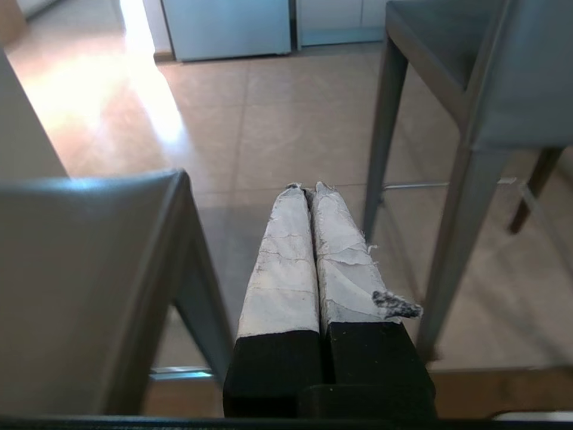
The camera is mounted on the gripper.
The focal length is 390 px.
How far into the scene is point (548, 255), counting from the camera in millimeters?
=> approx. 1002 mm
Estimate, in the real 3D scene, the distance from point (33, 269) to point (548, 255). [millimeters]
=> approx. 1127 mm
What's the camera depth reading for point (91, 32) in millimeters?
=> approx. 2652 mm
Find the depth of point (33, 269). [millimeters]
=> approx. 244 mm
